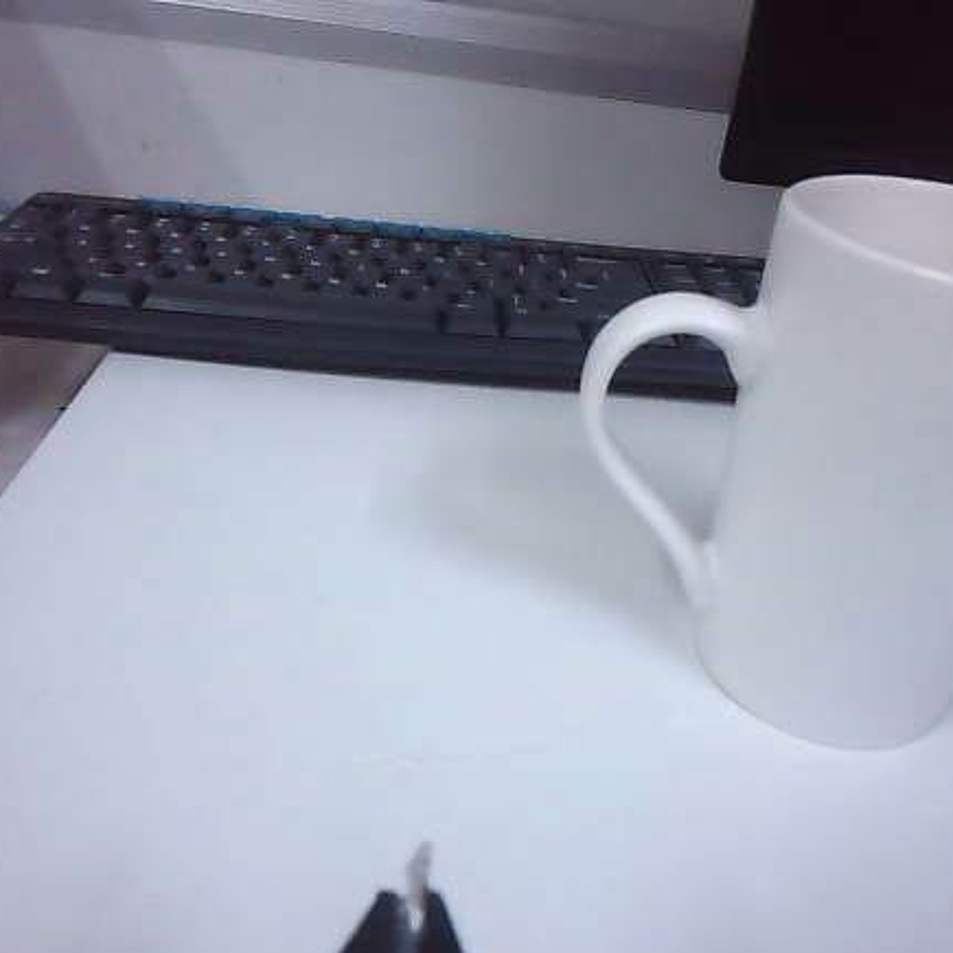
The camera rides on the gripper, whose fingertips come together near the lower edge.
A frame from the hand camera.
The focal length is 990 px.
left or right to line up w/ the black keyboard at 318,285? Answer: Left
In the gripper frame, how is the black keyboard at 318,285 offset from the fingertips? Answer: 7.5 centimeters to the left / 3.3 centimeters down / 34.7 centimeters forward
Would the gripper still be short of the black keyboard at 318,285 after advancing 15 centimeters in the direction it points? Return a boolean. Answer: True
